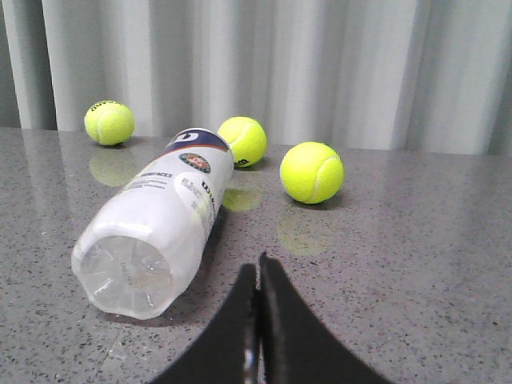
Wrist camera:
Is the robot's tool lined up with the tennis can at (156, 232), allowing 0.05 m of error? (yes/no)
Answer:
No.
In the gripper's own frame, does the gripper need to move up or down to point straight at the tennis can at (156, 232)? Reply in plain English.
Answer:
In the tool frame, the vertical direction toward the tennis can at (156, 232) is down.
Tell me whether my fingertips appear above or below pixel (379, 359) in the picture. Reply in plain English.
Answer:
The fingertips appear above pixel (379, 359) in the picture.
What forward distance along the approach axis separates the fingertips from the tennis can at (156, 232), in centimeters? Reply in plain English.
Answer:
The fingertips would come level with the tennis can at (156, 232) after a forward move of 10.2 cm.
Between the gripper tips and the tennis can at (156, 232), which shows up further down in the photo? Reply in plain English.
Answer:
The gripper tips are further down in the photo.
